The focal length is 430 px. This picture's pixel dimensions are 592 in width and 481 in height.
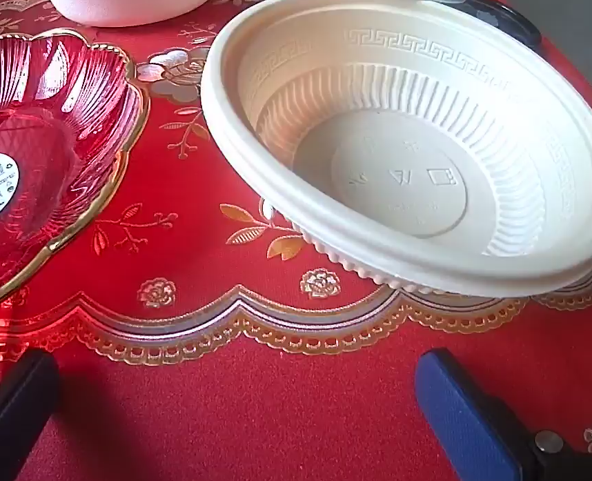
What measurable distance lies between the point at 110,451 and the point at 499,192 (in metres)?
0.170

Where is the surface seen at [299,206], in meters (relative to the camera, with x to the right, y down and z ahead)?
(0.001, -0.007, 0.090)

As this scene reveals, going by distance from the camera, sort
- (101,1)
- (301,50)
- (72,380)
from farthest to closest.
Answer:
1. (101,1)
2. (301,50)
3. (72,380)

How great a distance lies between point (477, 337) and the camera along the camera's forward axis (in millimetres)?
130

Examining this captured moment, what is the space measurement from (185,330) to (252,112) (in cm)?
7.5

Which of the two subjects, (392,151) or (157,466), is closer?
(157,466)

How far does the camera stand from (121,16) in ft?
0.648

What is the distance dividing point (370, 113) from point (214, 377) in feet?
0.429

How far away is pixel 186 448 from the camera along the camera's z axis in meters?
0.101

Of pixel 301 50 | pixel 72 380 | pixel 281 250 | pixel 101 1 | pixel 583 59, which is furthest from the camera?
pixel 583 59

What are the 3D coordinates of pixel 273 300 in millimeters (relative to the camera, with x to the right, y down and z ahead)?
(-7, 18, 130)

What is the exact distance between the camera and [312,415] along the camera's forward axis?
0.111 m

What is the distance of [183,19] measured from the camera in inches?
8.96

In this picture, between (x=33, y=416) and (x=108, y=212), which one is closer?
(x=33, y=416)

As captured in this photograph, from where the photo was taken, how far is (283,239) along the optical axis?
0.144 m

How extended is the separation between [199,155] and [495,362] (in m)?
0.132

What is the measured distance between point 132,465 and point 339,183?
119 millimetres

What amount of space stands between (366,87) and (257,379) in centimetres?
13.5

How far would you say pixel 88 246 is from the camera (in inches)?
5.20

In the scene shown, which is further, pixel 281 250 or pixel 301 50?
pixel 301 50

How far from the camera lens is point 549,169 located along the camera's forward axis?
147mm

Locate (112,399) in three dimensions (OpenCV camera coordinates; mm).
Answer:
(-50, 45, 105)

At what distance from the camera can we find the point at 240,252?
0.138m
